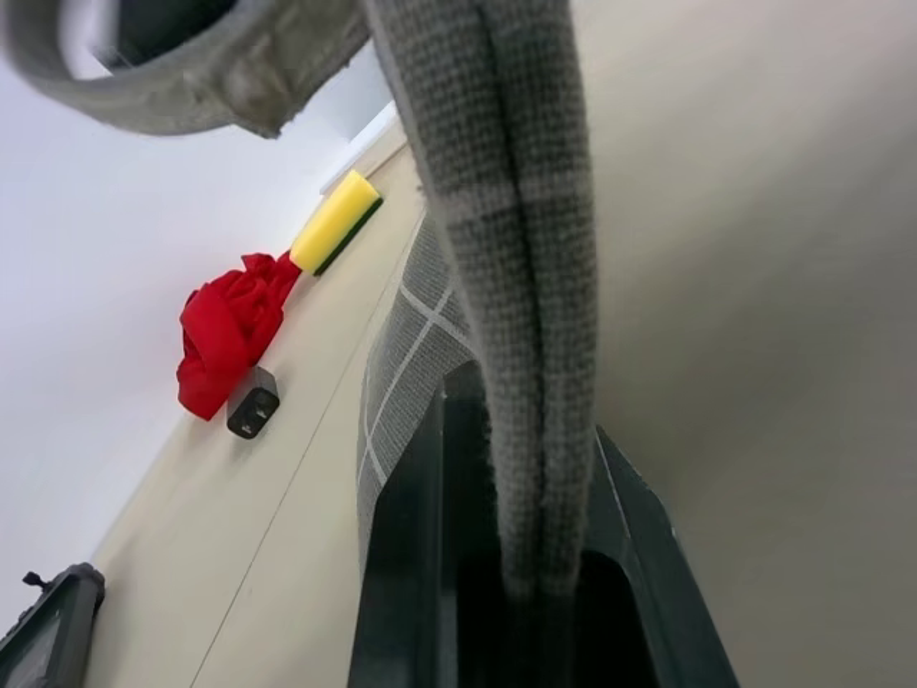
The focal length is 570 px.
What is the true length of the fabric at 231,318, not its size in pixels?
1: 0.17 meters
2: 0.30 meters
1
Need depth of the fabric at 231,318 from the camera.
1: 0.94 meters
2: 0.52 meters
2
Is the fabric at 231,318 more than 0.19 meters wide, edge to edge?
1: Yes
2: No
2
